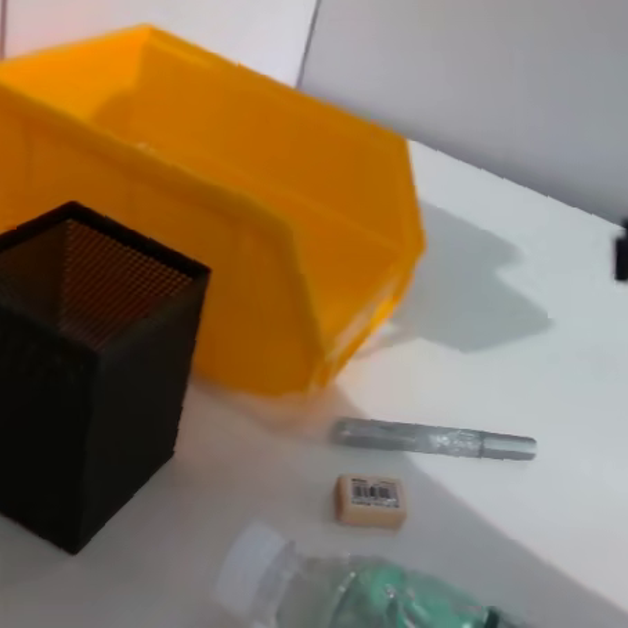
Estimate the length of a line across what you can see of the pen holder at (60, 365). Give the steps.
Physical size ≈ 13.5 cm
Edge pixels: (22, 525), (89, 208)
Size in the image = √((89 - 22)² + (525 - 208)²) = 324 px
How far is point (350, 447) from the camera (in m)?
0.444
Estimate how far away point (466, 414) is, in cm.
49.2
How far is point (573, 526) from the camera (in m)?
0.437
